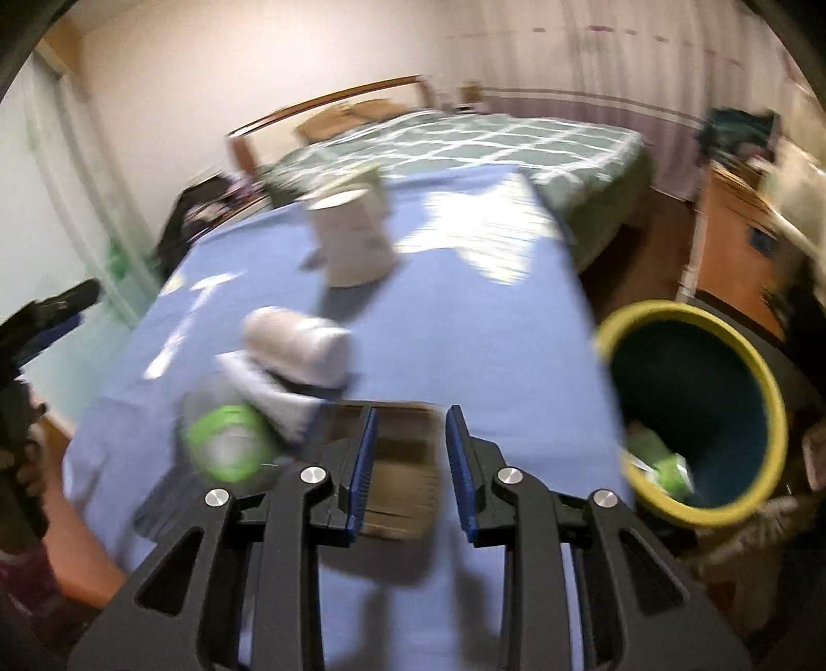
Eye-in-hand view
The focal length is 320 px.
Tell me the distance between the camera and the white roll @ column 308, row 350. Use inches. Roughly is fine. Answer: 7
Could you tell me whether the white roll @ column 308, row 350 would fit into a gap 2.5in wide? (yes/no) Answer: Yes
